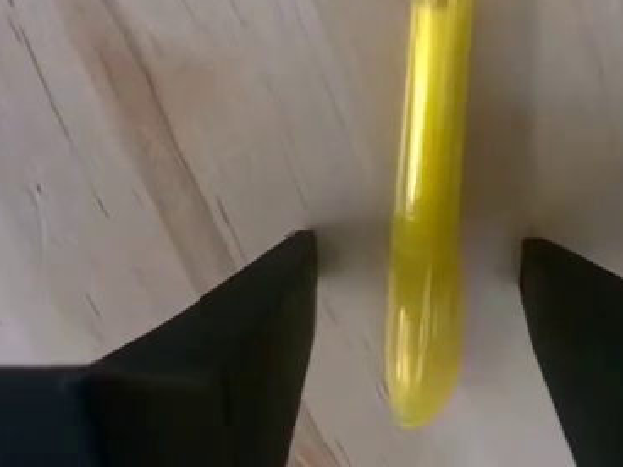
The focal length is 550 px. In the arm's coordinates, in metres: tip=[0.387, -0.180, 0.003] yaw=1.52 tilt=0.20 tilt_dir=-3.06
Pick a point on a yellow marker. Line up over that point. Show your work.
Yellow marker: pixel (430, 180)
Spot straight below the gripper: (430, 262)
Offset right in the image ≈ -0.001 m
Offset up in the image ≈ 0.019 m
Image right, in the arm's axes = (cos(yaw), sin(yaw)) = (cos(1.52), sin(1.52)) = (0.051, 0.999)
Image up, in the arm's axes = (-sin(yaw), cos(yaw)) = (-0.999, 0.051)
Move = offset right × image right + offset up × image up = -0.001 × (0.051, 0.999) + 0.019 × (-0.999, 0.051) = (-0.019, 0.000) m
Goal = tip + move = (0.387, -0.180) + (-0.019, 0.000) = (0.368, -0.180) m
Length of the move = √((-0.019)² + 0.000²) = 0.019 m
Lined up before moving (within 0.02 m)? 0.019 < 0.02, so yes
